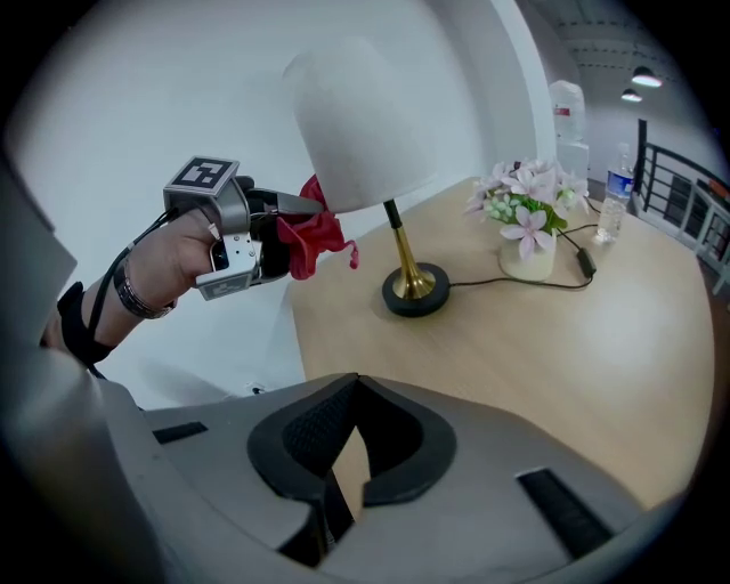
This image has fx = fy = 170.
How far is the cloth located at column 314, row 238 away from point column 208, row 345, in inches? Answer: It comes to 30.4 inches.
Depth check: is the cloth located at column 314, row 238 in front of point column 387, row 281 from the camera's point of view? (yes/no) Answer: Yes.
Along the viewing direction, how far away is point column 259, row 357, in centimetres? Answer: 70.2 centimetres, roughly.
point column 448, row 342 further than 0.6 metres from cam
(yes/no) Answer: No.
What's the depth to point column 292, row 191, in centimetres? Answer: Depth: 47.9 centimetres.
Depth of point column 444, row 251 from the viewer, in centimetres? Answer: 39.2 centimetres from the camera.
